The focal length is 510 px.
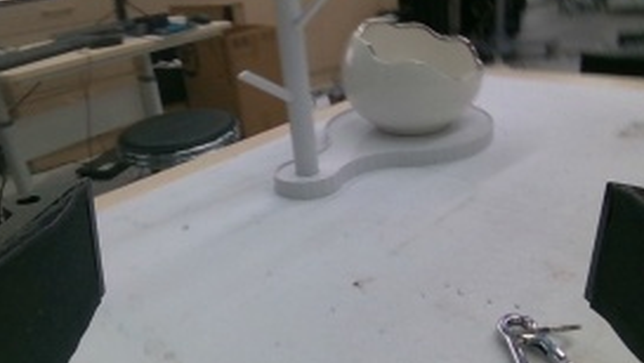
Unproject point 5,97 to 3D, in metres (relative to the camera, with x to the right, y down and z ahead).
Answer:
(-0.988, -0.262, 1.533)

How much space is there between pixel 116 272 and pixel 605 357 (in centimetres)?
29.0

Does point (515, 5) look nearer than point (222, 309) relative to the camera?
No

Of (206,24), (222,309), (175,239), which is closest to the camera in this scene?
(222,309)

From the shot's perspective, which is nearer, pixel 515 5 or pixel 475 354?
pixel 475 354

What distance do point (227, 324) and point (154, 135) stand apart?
105.1cm

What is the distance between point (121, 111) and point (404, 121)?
5.897 feet

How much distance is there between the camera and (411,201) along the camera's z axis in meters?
0.41

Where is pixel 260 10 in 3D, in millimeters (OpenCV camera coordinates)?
(-373, -1033, 3056)

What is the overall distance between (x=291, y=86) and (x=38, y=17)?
2287 millimetres

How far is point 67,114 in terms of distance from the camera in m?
1.87

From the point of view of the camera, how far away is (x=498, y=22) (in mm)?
3867

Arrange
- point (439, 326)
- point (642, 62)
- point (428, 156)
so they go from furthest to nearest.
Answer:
1. point (642, 62)
2. point (428, 156)
3. point (439, 326)

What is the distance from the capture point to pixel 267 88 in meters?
0.39

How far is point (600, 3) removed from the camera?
4.51m

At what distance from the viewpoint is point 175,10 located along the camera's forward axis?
8.333ft

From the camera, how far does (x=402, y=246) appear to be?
0.35 meters

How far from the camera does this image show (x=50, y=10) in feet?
7.31

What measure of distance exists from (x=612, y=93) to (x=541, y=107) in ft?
0.33

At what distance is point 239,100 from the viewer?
234.7 cm

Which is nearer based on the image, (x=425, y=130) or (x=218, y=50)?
(x=425, y=130)

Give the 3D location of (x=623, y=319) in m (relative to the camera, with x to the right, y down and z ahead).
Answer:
(0.047, 0.021, 0.082)
